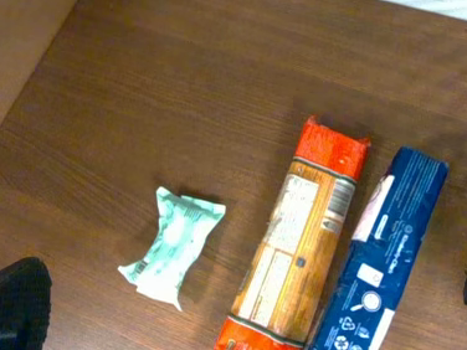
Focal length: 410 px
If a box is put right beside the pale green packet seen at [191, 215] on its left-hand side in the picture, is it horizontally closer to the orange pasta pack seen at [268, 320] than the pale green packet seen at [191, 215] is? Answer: no
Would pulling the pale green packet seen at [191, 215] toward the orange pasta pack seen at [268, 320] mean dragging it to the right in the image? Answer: yes
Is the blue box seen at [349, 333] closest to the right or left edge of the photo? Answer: right
